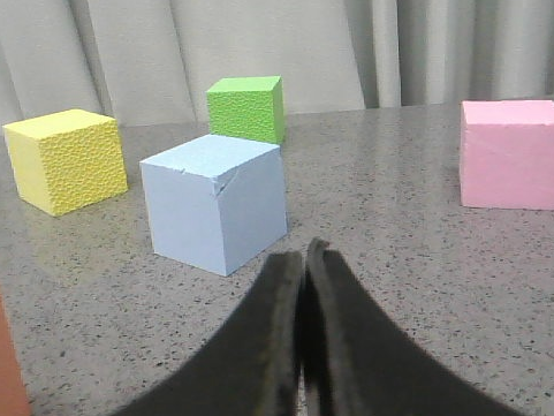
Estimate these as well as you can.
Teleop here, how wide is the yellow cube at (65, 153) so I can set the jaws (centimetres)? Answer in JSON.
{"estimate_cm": 8.3}

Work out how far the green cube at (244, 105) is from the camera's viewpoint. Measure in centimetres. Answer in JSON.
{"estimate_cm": 50.4}

